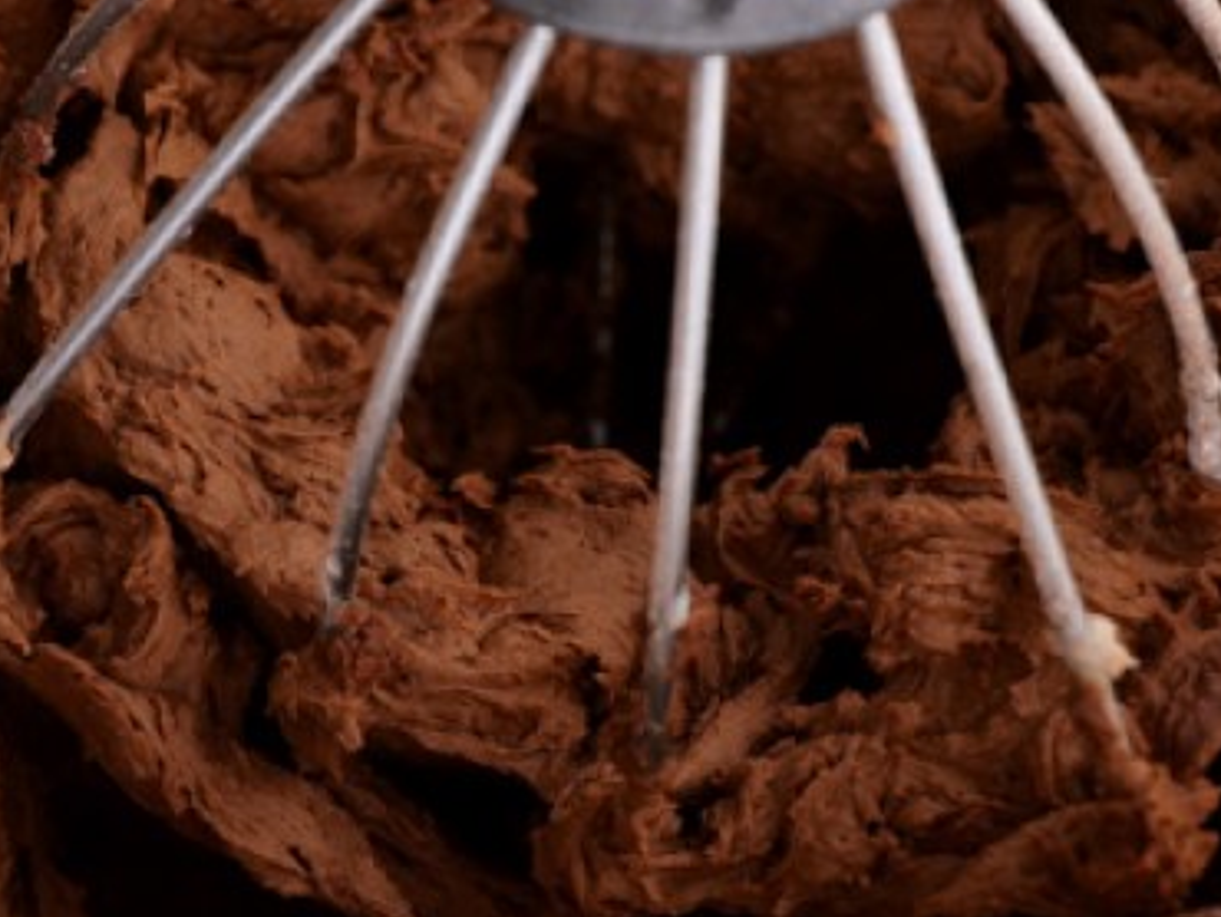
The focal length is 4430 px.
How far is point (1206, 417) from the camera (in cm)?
37.2
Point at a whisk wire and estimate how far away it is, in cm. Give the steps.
Pixel: (991, 384)
Edge pixels: (866, 21), (1123, 747)
Size in the image = sqrt((1123 - 866)^2 + (747 - 21)^2) = 770 px
Physical size ≈ 5.9 cm
Depth = focal length * physical size / size in the image = 4430 * 5.9 / 770 = 33.9 cm
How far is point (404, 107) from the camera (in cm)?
42.0
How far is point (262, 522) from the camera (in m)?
0.39
